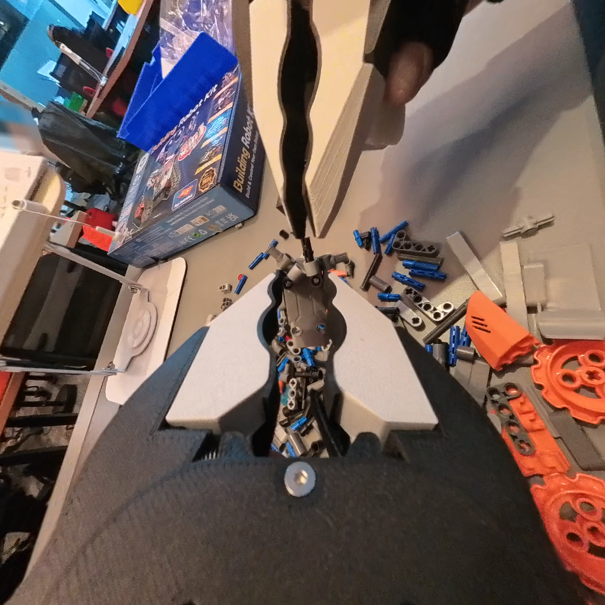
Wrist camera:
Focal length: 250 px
(1) Taking point (311,12) as the reference, how far behind it is point (20,174) in depth?
a) 13.0 cm b) 28.9 cm c) 19.4 cm
Solution: c
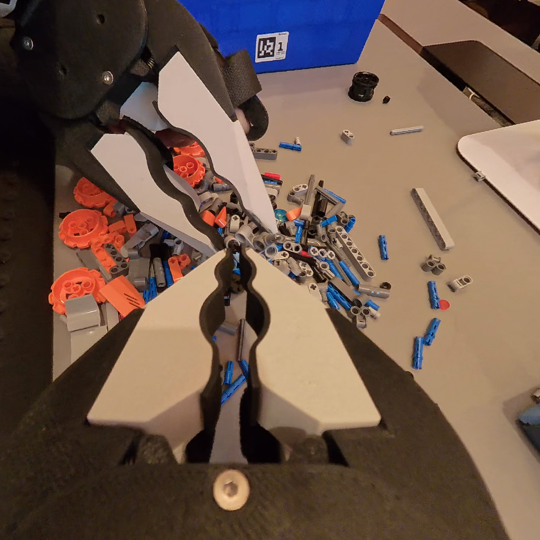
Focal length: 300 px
(2) Taking point (208,346) as the reference, how far behind it is point (534,299) in depth?
a) 83.8 cm b) 175.4 cm c) 19.1 cm d) 40.0 cm
Solution: c
